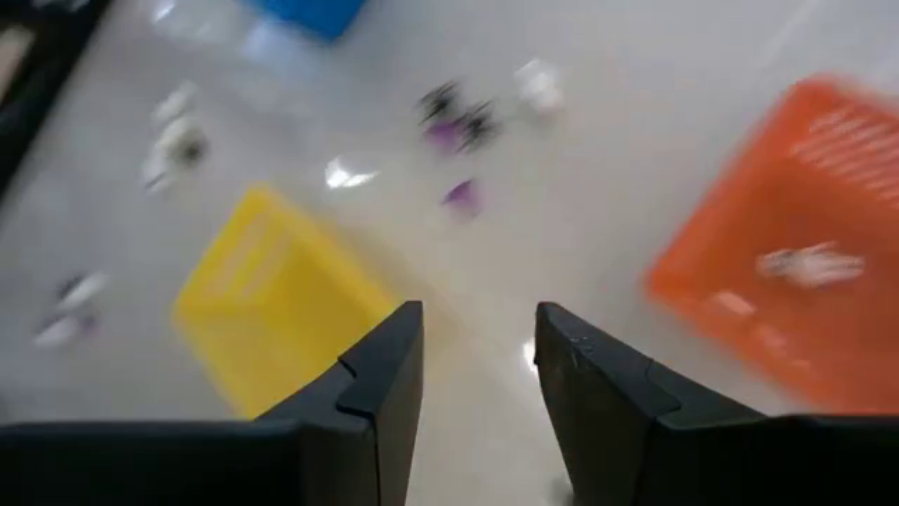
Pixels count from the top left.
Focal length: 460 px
Query: would 4 cm of forward travel leave the gripper short of the orange basket at pixel x=787, y=281
Result: yep
Query: Left or right: where is the orange basket at pixel x=787, y=281 relative to the jaws?
Result: right
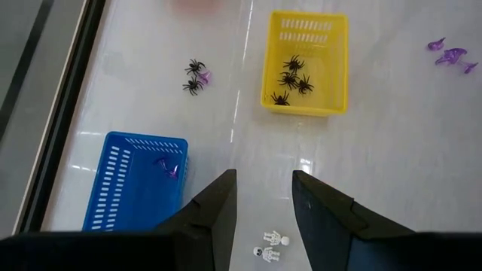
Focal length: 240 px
Query: would 35 cm of forward travel leave the gripper short of the purple trinket at pixel x=172, y=172
Result: nope
Query: Left or right: where is the purple trinket at pixel x=172, y=172 relative to the jaws?
Result: left
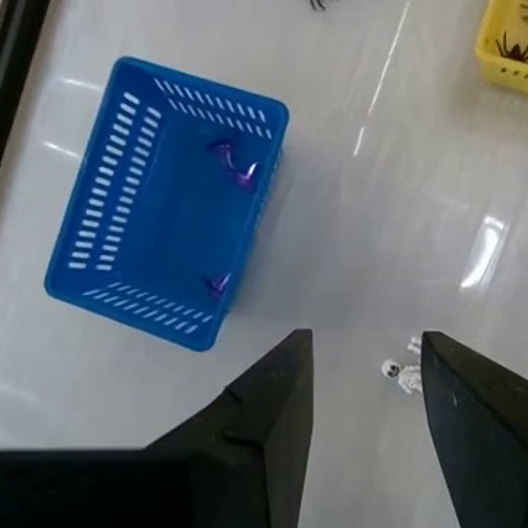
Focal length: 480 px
Query: would 9 cm of forward travel leave the gripper short of the small white trinket at pixel x=398, y=368
Result: yep
Query: Left or right: where is the small white trinket at pixel x=398, y=368 relative to the jaws?
Result: right
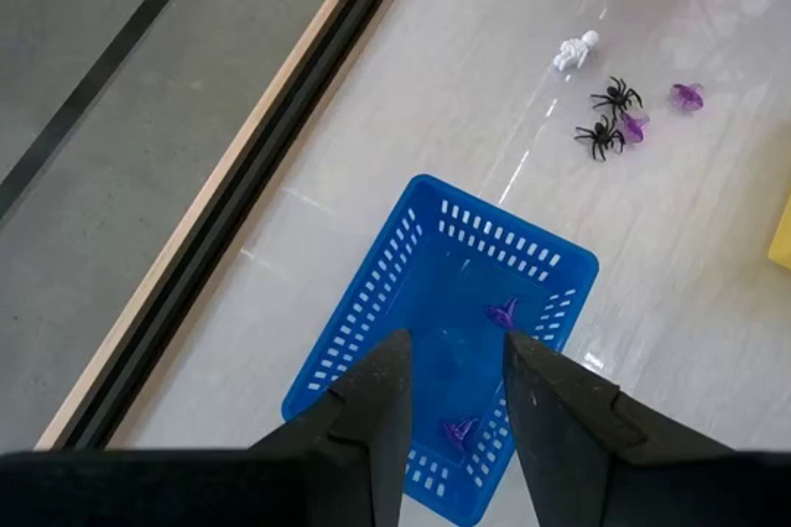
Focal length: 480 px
Query: would 10 cm of forward travel leave the gripper short of the blue basket at pixel x=381, y=293
Result: yep
Query: Left or right: where is the blue basket at pixel x=381, y=293 relative to the jaws?
Result: left
